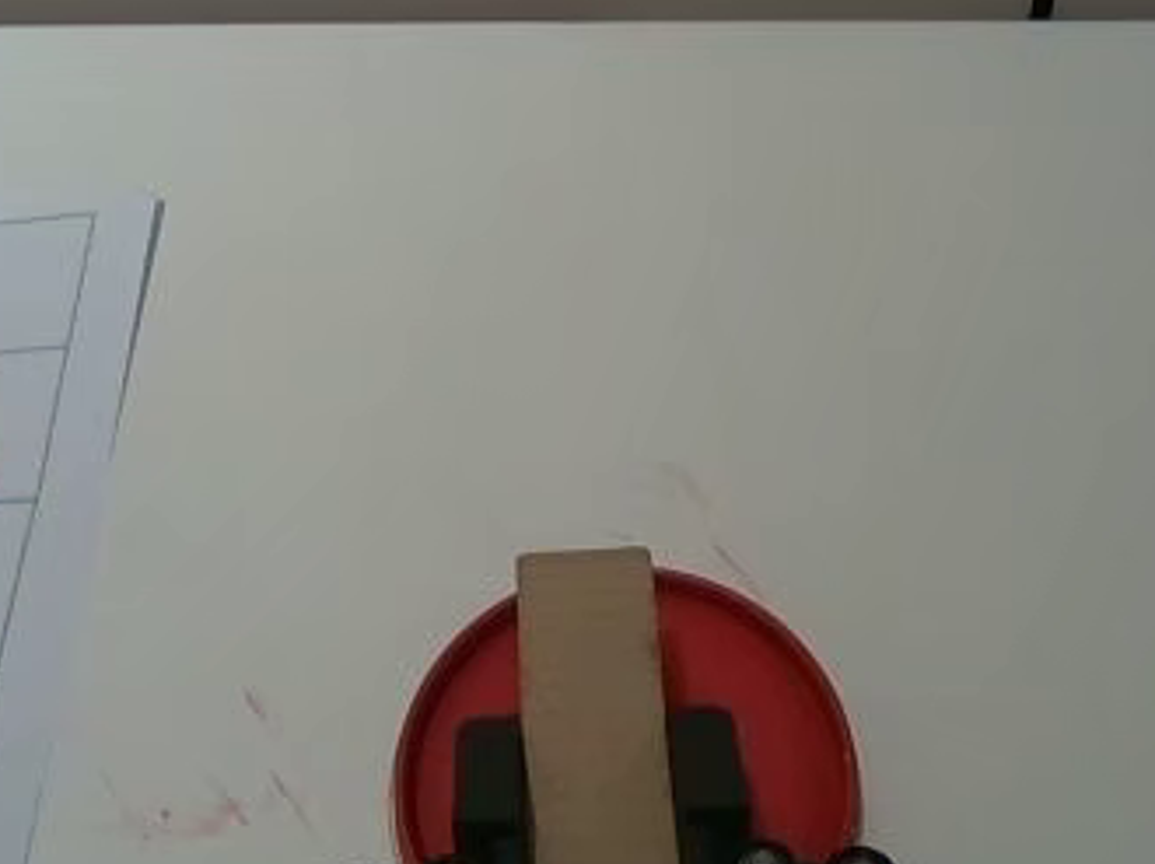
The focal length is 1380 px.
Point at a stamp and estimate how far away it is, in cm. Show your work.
Location: (593, 694)
Opposite edges: (525, 753), (665, 744)
Apparent span = sqrt((665 - 525)^2 + (753 - 744)^2) = 140 px
Real span ≈ 1.7 cm
Distance = focal length * real span / apparent span = 1380 * 1.7 / 140 = 16.8 cm
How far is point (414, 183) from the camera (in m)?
0.276
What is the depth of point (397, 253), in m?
0.267
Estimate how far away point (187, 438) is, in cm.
25.0
